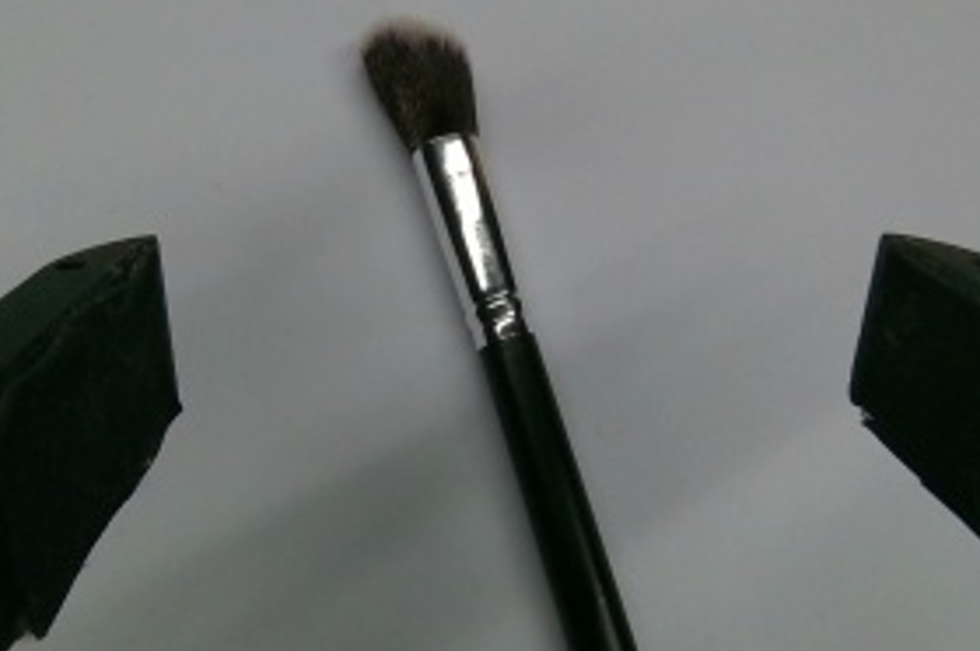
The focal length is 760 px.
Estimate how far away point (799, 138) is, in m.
0.19
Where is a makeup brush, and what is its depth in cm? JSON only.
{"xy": [418, 64], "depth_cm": 17.1}
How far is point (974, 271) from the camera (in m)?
0.08
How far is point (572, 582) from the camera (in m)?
0.14
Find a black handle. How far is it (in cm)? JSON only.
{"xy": [582, 579], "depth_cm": 13.7}
